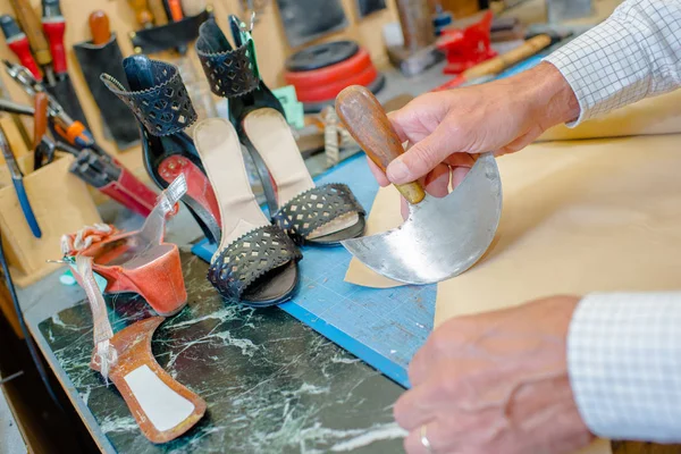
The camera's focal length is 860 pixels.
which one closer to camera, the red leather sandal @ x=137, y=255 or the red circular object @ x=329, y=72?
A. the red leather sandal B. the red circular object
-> A.
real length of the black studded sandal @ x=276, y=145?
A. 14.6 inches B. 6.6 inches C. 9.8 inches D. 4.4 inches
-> C.
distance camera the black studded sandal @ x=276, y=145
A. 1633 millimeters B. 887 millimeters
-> B.
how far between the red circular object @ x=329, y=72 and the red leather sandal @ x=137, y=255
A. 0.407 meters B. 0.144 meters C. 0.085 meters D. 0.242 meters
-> A.
